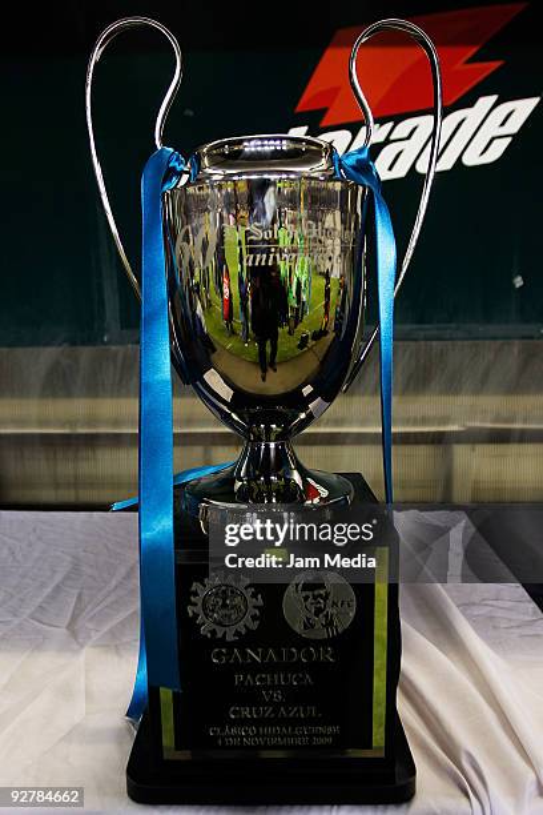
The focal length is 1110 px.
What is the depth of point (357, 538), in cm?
83.9
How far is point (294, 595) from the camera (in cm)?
83.5
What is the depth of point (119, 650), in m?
1.053
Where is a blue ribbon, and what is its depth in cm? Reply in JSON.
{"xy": [157, 444], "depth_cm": 86.5}
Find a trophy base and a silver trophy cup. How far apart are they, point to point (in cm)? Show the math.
Trophy base: at (278, 769), depth ≈ 84.4 cm
Silver trophy cup: at (266, 289), depth ≈ 91.6 cm
Gap in the image plane ≈ 37.3 cm
Depth gap = 91.6 − 84.4 = 7.2 cm
Straight-line distance = √(gap in the image plane² + depth gap²) = √(37.3² + 7.2²) = 38.0 cm
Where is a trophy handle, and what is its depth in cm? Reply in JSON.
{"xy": [369, 133], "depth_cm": 103.6}
